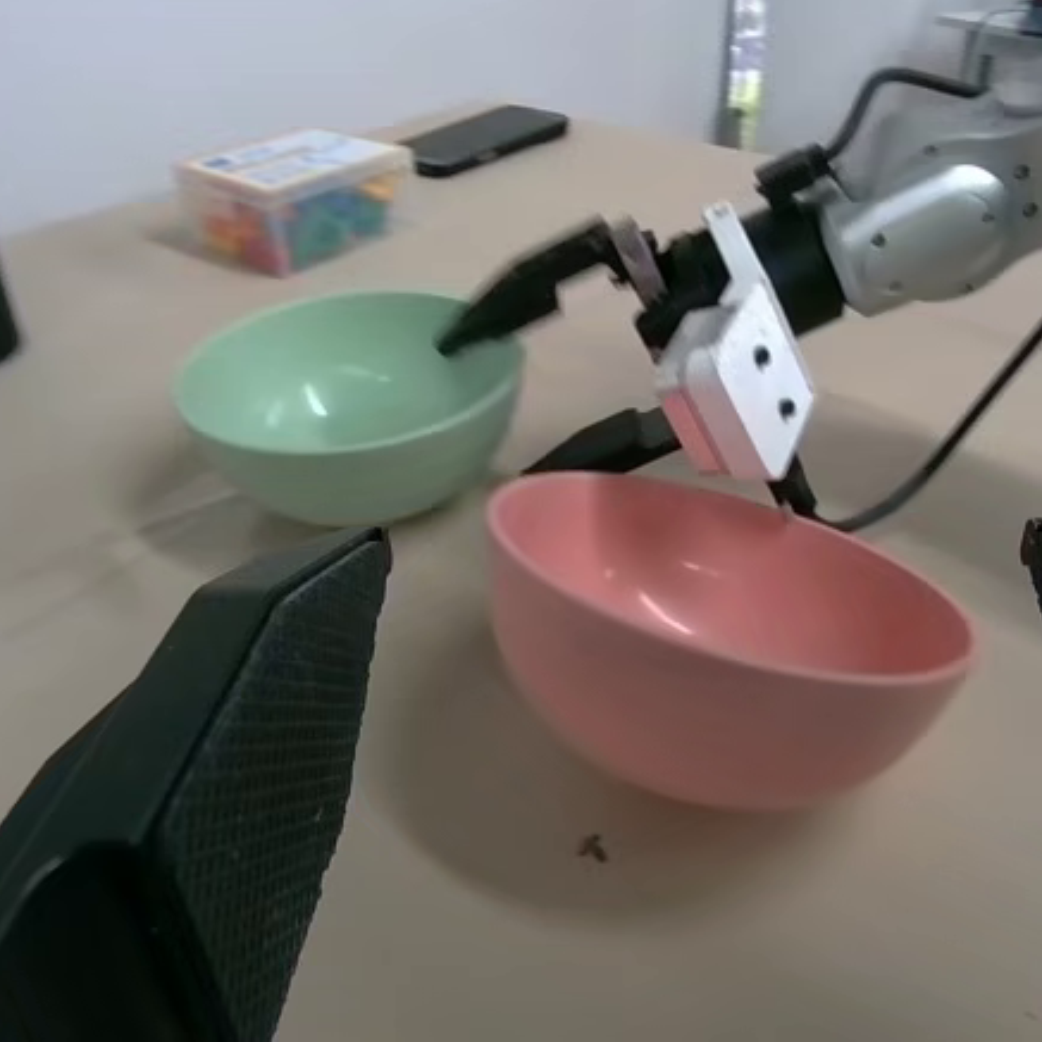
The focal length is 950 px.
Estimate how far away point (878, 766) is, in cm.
23.4
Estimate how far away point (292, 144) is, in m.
0.658
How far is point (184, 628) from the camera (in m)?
0.072
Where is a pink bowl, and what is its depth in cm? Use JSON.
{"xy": [752, 683], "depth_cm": 20.5}
